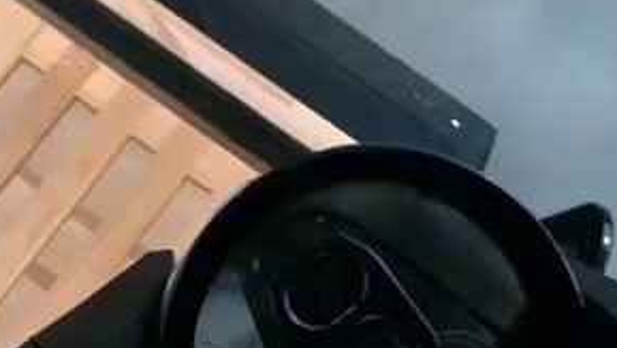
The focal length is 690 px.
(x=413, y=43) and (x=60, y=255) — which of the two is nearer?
(x=60, y=255)

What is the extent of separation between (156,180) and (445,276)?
0.629 feet

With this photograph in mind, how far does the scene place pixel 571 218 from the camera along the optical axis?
0.42 meters

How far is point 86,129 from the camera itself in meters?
0.27

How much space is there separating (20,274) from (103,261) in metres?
0.03

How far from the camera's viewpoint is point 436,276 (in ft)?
0.28

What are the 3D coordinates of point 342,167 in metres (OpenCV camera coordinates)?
(0.004, -0.001, 0.088)

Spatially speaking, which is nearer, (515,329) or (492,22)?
(515,329)

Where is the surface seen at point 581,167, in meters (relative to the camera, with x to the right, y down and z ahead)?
(0.514, -0.012, 1.296)

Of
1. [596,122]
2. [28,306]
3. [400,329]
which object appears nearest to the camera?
[400,329]

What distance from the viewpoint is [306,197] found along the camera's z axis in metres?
0.09

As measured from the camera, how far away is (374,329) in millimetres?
82

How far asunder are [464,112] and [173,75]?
1.557 feet

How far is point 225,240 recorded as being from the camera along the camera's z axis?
0.09 metres

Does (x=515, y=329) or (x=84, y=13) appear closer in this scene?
(x=515, y=329)

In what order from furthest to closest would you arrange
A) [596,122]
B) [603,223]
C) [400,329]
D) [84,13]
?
[596,122]
[84,13]
[603,223]
[400,329]

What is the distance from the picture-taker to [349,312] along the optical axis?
0.08 meters

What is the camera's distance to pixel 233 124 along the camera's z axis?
17.13 inches

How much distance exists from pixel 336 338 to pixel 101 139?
0.20 meters

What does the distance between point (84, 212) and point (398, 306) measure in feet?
0.67

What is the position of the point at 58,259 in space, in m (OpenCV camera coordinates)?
(-0.093, 0.032, 0.259)

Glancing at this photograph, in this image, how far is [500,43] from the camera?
1344mm

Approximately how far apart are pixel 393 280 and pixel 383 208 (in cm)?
1.0
